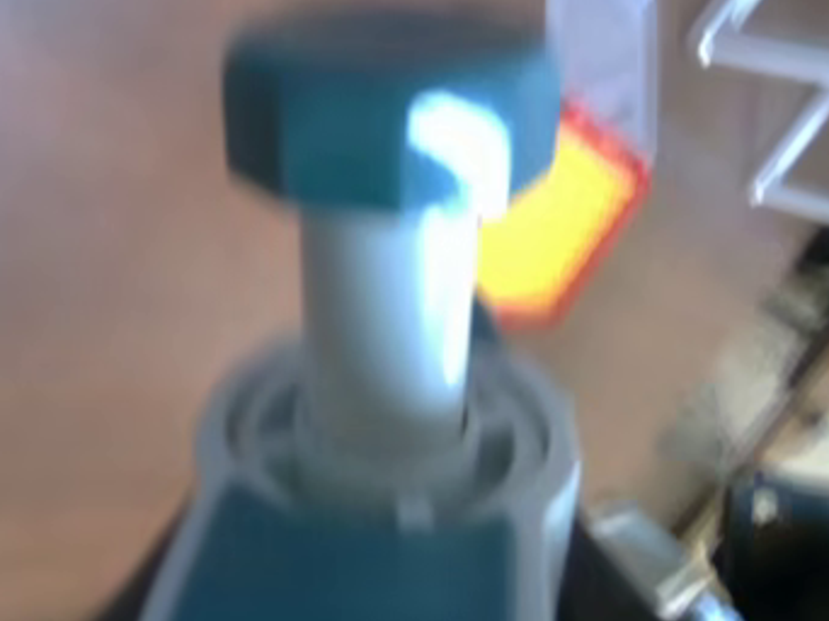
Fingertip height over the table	6.4 inches
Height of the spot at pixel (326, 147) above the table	6.3 inches
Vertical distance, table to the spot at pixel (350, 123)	6.3 inches
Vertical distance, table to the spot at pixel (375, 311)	6.5 inches
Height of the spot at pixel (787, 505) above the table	7.3 inches
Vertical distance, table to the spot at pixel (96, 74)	0.0 inches
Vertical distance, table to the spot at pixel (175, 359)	0.0 inches
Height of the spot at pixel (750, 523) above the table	7.1 inches
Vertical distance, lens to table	8.0 inches
